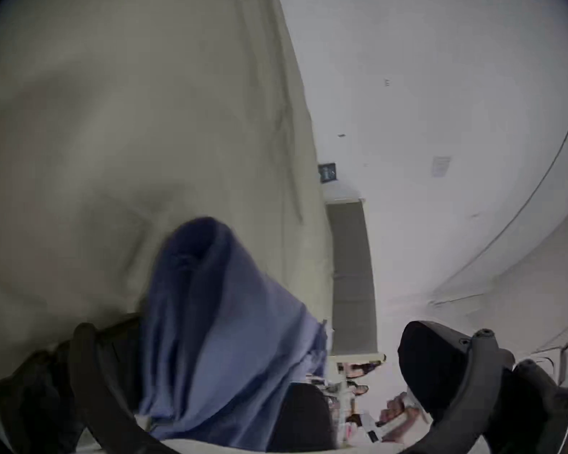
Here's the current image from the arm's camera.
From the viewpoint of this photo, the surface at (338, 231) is 57.1in away.
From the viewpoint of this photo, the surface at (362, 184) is 58.5in away.
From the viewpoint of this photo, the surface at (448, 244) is 83.3in away.
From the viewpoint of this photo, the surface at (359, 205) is 62.0in away.
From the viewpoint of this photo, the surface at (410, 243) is 84.4in away.
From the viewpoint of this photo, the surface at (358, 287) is 47.0in away.
